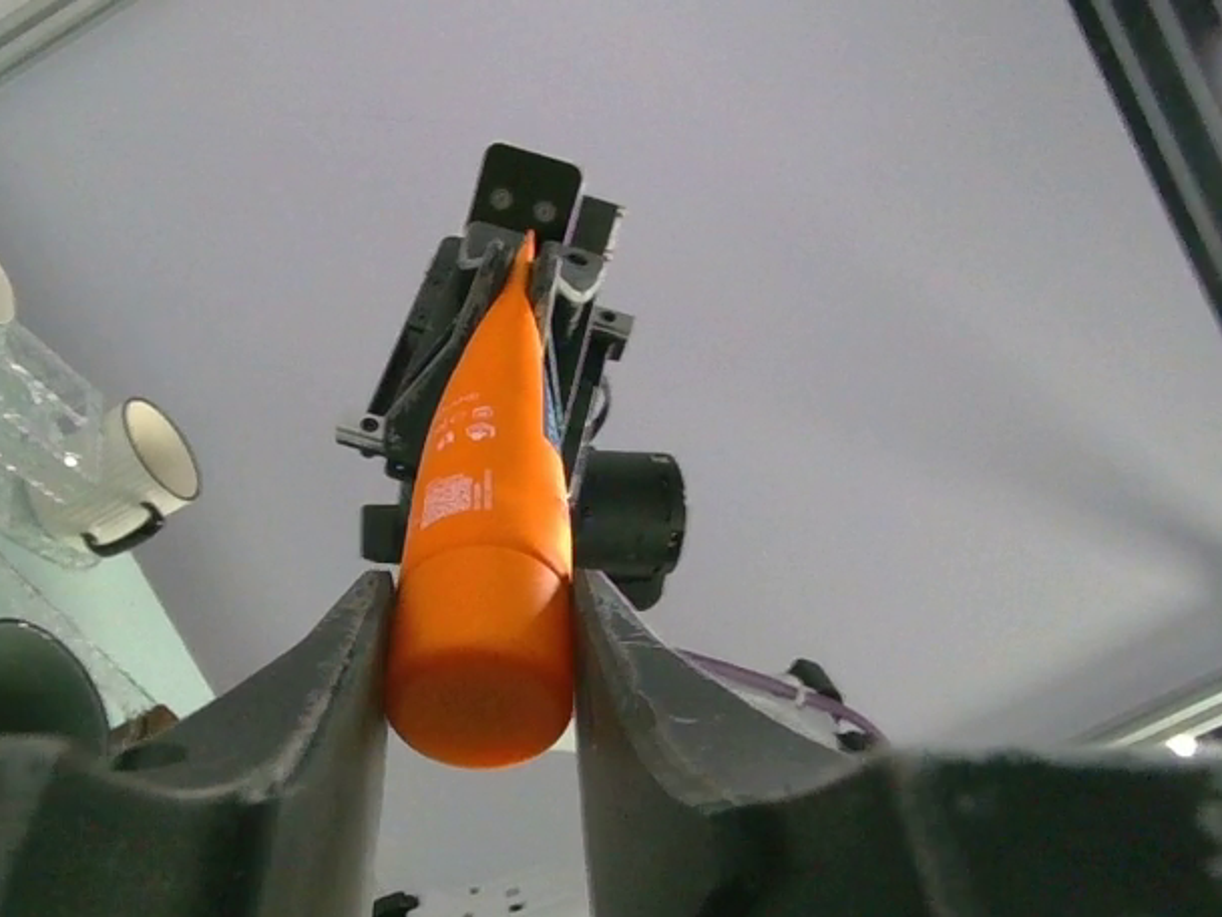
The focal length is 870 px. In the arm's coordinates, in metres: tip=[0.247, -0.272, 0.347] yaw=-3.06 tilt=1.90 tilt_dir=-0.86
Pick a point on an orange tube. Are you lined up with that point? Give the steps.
Orange tube: at (483, 624)
Where the gripper would land if it went straight down: (489, 594)
Error right in the image ~ -0.003 m
Error up in the image ~ -0.023 m
Image right, in the arm's axes = (cos(yaw), sin(yaw)) = (cos(-3.06), sin(-3.06)) = (-0.997, -0.082)
Image up, in the arm's axes = (-sin(yaw), cos(yaw)) = (0.082, -0.997)
Move = error right * image right + error up * image up = -0.003 * (-0.997, -0.082) + (-0.023) * (0.082, -0.997) = (0.001, 0.023) m
Goal = tip + move = (0.247, -0.272) + (0.001, 0.023) = (0.248, -0.249) m
Distance to move = sqrt(0.001**2 + 0.023**2) = 0.023 m
Lined up (within 0.02 m)? 0.023 >= 0.02, so no
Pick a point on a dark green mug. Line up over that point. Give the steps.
Dark green mug: at (5, 682)
Where the gripper would land if it went straight down: (489, 594)
Error right in the image ~ -0.016 m
Error up in the image ~ 0.235 m, after correcting for the viewing angle (in raw pixels, the point is below the landing spot)
Image right, in the arm's axes = (cos(yaw), sin(yaw)) = (cos(-3.06), sin(-3.06)) = (-0.997, -0.082)
Image up, in the arm's axes = (-sin(yaw), cos(yaw)) = (0.082, -0.997)
Move = error right * image right + error up * image up = -0.016 * (-0.997, -0.082) + 0.235 * (0.082, -0.997) = (0.035, -0.233) m
Goal = tip + move = (0.247, -0.272) + (0.035, -0.233) = (0.282, -0.505) m
Distance to move = sqrt(0.035**2 + (-0.233)**2) = 0.236 m
Lined up to begin with (within 0.02 m)? 0.236 >= 0.02, so no
